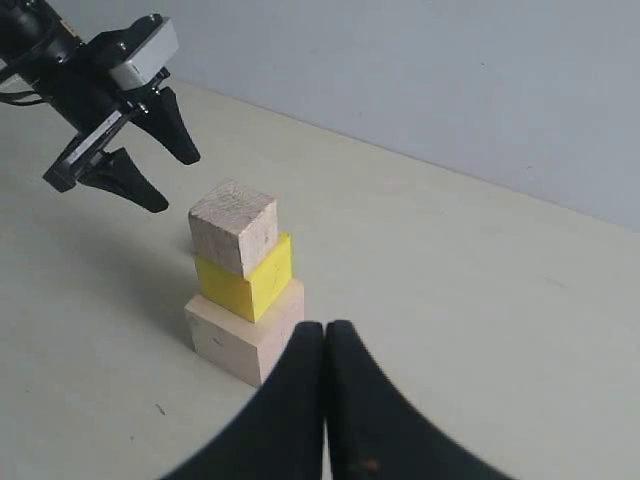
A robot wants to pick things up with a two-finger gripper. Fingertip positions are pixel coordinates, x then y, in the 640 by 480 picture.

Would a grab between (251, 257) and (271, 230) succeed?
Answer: No

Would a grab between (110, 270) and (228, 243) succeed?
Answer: No

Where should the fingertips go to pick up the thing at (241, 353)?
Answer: [[178, 241], [289, 224]]

